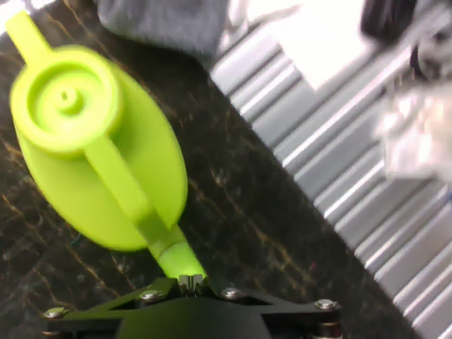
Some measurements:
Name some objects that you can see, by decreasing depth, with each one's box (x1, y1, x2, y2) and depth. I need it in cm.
- white paper: [272, 0, 374, 89]; 51.2 cm
- gray cloth: [97, 0, 229, 57]; 45.5 cm

